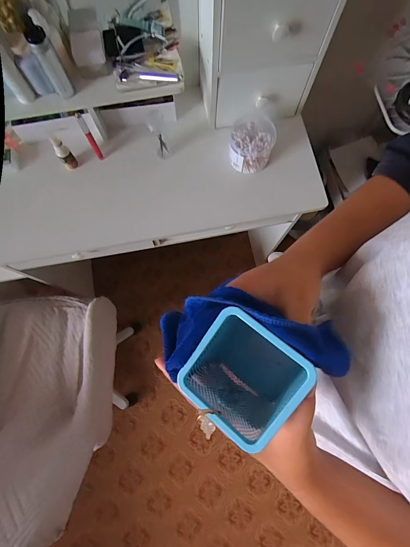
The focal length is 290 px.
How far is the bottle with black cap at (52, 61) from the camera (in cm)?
53.8
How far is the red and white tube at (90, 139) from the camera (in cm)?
63.1
